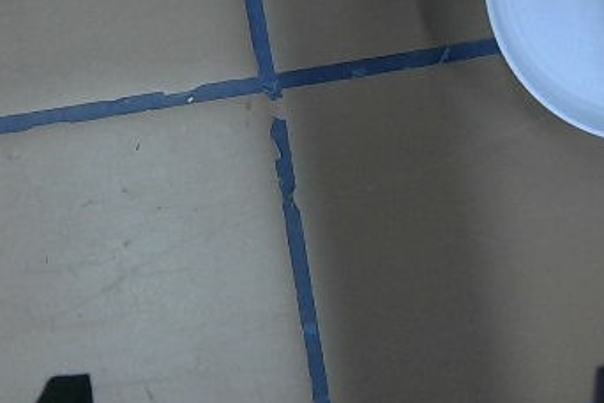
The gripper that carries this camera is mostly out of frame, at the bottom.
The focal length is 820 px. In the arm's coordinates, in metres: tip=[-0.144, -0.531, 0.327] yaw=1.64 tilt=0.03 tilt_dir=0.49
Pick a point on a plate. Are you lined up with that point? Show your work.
Plate: at (580, 36)
Spot straight below the gripper: (288, 120)
Gap right in the image ≈ 0.172 m
Gap up in the image ≈ 0.048 m
Image right, in the arm's axes = (cos(yaw), sin(yaw)) = (cos(1.64), sin(1.64)) = (-0.069, 0.998)
Image up, in the arm's axes = (-sin(yaw), cos(yaw)) = (-0.998, -0.069)
Move = gap right · image right + gap up · image up = 0.172 · (-0.069, 0.998) + 0.048 · (-0.998, -0.069) = (-0.060, 0.168) m
Target = tip + move = (-0.144, -0.531) + (-0.060, 0.168) = (-0.204, -0.363) m
Distance to move = √((-0.060)² + 0.168²) = 0.178 m
Lined up (within 0.02 m)? 0.178 ≥ 0.02, so no
